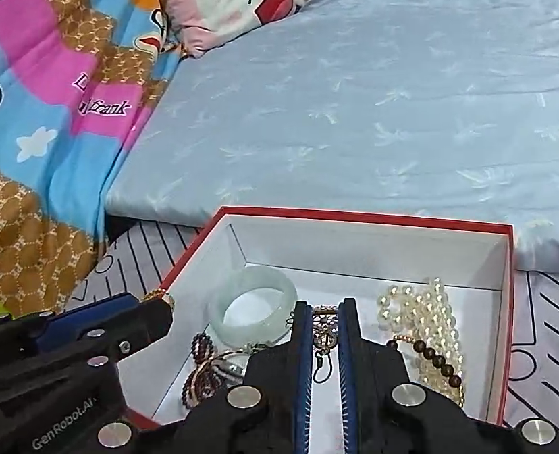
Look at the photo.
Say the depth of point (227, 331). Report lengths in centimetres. 30.2 centimetres
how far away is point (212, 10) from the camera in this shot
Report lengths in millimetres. 803 millimetres
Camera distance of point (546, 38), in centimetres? 53.7 centimetres
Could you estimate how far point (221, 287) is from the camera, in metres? 0.343 metres
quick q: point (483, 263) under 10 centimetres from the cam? no
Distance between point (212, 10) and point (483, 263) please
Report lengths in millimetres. 779 millimetres
